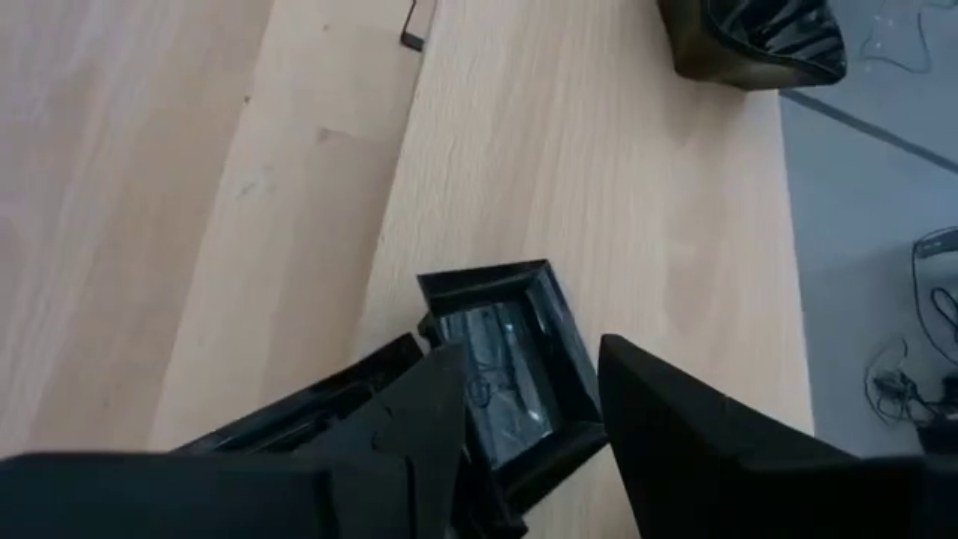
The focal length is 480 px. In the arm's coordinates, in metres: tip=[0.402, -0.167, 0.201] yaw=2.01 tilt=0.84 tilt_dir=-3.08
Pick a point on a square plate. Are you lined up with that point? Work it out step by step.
Square plate: pixel (509, 367)
Where the gripper would land, going straight down: (370, 430)
Error right in the image ~ 0.010 m
Error up in the image ~ 0.005 m
Image right, in the arm's axes = (cos(yaw), sin(yaw)) = (cos(2.01), sin(2.01)) = (-0.425, 0.905)
Image up, in the arm's axes = (-sin(yaw), cos(yaw)) = (-0.905, -0.425)
Move = error right * image right + error up * image up = 0.010 * (-0.425, 0.905) + 0.005 * (-0.905, -0.425) = (-0.009, 0.007) m
Target = tip + move = (0.402, -0.167) + (-0.009, 0.007) = (0.393, -0.160) m
Distance to move = sqrt((-0.009)**2 + 0.007**2) = 0.011 m
Lined up (within 0.02 m)? 0.011 < 0.02, so yes
